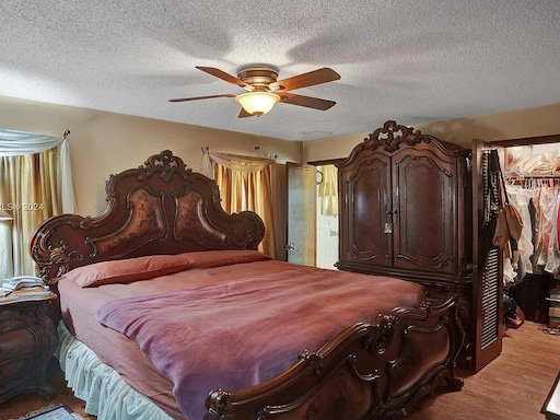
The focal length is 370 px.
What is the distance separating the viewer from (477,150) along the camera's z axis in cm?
333

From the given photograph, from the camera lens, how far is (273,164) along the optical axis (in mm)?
5183

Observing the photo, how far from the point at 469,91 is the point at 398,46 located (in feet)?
4.14

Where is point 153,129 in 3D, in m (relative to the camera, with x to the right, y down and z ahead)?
(-1.38, -0.87, 3.94)

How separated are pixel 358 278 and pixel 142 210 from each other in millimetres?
2122

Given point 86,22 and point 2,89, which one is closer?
point 86,22

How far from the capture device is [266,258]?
419 cm

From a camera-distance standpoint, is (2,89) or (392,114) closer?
(2,89)

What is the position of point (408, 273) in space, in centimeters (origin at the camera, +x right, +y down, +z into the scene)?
(126, 63, 378)

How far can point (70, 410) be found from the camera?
2.49 metres

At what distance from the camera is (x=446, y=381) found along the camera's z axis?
3000 millimetres

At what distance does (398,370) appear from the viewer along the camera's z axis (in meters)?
2.25

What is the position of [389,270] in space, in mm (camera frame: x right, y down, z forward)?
(1120, 623, 3915)

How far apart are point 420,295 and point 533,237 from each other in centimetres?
286

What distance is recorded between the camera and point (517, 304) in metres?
4.99

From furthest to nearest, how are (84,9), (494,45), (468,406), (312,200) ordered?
(312,200) → (468,406) → (494,45) → (84,9)

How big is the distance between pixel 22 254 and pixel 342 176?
329 centimetres

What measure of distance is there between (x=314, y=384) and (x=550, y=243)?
14.4 feet

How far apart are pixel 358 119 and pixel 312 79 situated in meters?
2.11

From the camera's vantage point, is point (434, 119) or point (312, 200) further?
point (312, 200)

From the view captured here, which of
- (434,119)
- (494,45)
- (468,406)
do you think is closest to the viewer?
(494,45)

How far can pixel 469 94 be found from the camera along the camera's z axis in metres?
3.24

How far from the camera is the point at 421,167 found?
3.68 meters
